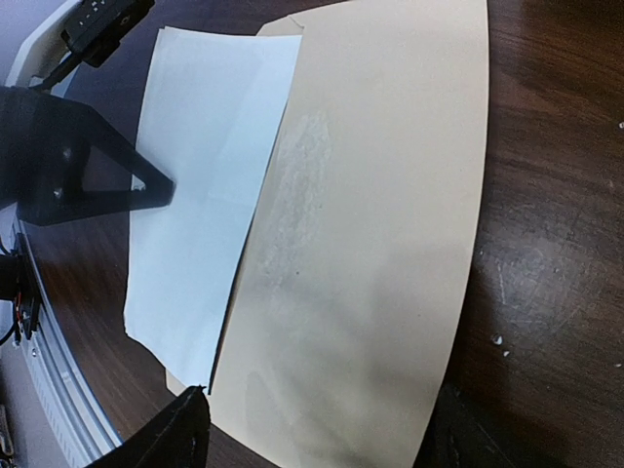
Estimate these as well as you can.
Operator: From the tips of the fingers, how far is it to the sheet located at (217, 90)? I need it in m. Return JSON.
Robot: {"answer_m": 0.160}
